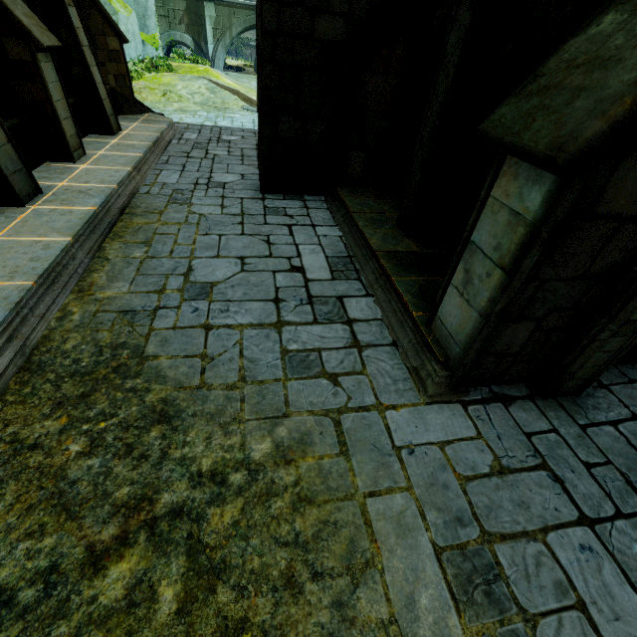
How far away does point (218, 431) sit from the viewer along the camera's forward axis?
2963 millimetres

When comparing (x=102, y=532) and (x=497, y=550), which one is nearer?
(x=102, y=532)

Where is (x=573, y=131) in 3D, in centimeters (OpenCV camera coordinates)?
(157, -114, 195)

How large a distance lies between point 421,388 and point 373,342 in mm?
826

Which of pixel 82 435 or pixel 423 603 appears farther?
pixel 82 435

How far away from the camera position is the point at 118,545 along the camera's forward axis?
223 cm

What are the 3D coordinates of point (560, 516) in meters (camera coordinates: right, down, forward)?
(2.06, 1.68, 2.70)

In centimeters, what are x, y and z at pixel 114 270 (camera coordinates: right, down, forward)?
(-300, -71, 470)

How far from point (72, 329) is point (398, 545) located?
406cm

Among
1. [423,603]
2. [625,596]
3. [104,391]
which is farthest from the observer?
[104,391]

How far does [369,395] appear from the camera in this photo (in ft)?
11.3

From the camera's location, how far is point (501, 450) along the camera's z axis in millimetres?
3113

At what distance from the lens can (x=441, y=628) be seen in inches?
82.6

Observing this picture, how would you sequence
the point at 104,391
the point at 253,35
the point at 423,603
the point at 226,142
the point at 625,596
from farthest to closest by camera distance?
the point at 253,35 > the point at 226,142 > the point at 104,391 > the point at 625,596 > the point at 423,603

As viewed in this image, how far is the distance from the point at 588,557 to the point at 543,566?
0.41 metres

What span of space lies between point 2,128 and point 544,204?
7488mm

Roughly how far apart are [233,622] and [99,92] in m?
11.3

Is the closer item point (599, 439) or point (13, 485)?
point (13, 485)

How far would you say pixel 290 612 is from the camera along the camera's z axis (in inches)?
81.7

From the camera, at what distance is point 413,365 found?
3785 mm

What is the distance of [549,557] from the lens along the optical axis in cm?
246

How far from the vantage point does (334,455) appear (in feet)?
9.54

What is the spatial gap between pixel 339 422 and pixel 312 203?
225 inches
